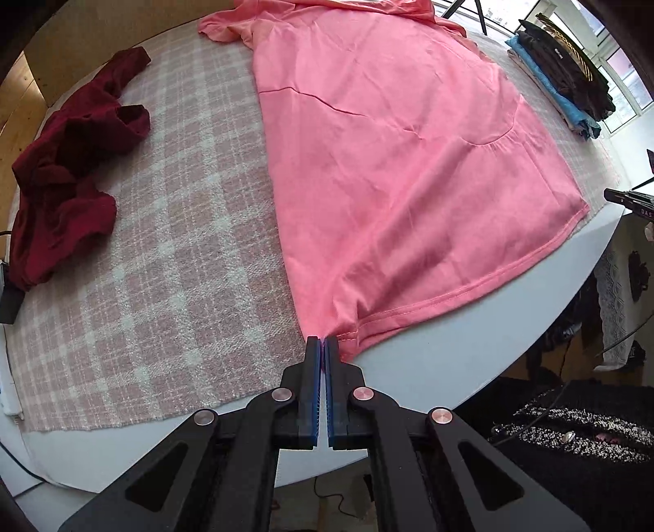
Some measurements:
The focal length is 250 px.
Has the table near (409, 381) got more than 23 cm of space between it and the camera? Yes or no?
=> No
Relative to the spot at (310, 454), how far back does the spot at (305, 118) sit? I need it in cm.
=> 3.7 cm
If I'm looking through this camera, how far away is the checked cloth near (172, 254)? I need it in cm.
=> 15.8 cm
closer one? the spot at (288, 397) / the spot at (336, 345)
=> The spot at (288, 397)
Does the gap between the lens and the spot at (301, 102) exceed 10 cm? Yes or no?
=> Yes
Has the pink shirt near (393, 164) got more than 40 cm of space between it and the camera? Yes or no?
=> No
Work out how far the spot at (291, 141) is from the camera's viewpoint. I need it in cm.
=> 18.0 cm
